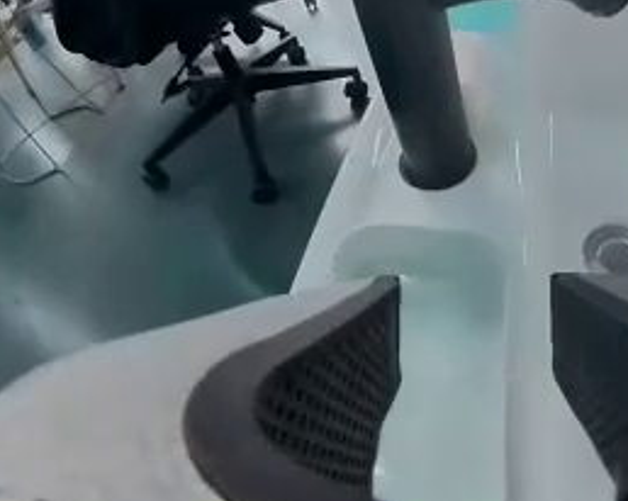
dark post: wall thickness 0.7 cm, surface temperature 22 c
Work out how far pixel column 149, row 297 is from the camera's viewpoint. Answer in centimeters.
93.5cm
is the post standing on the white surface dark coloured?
yes, the post is dark grey.
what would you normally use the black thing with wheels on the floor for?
it's an office chair, so it's for sitting on, usually at a desk.
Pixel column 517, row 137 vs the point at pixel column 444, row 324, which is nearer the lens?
the point at pixel column 444, row 324
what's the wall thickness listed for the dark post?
0.7 cm
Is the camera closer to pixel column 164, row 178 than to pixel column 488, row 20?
nope
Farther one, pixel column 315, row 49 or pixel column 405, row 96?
pixel column 315, row 49
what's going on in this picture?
a gripper's two dark jaws are open over a shiny white surface with a dark upright post on it, and part of a black wheeled chair is on the floor beyond.
